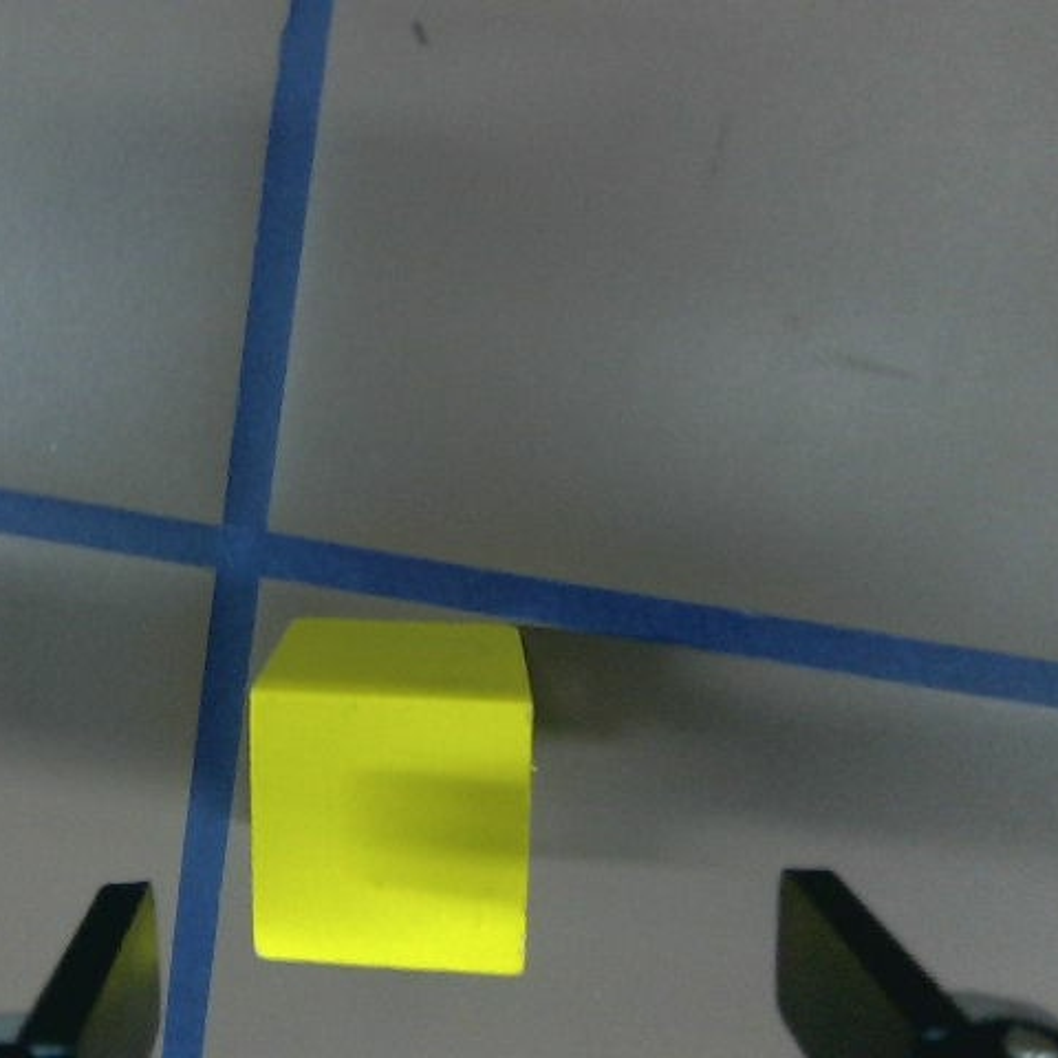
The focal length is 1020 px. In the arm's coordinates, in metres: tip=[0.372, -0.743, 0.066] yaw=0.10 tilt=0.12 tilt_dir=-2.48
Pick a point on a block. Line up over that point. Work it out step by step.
Block: pixel (391, 726)
Where the gripper would land: (461, 868)
Error right in the image ≈ -0.012 m
Error up in the image ≈ 0.024 m
Image right, in the arm's axes = (cos(yaw), sin(yaw)) = (cos(0.10), sin(0.10)) = (0.995, 0.100)
Image up, in the arm's axes = (-sin(yaw), cos(yaw)) = (-0.100, 0.995)
Move = error right · image right + error up · image up = -0.012 · (0.995, 0.100) + 0.024 · (-0.100, 0.995) = (-0.014, 0.023) m
Target = tip + move = (0.372, -0.743) + (-0.014, 0.023) = (0.358, -0.720) m
Distance to move = √((-0.014)² + 0.023²) = 0.027 m
Lined up before the move (within 0.02 m)? 0.027 ≥ 0.02, so no
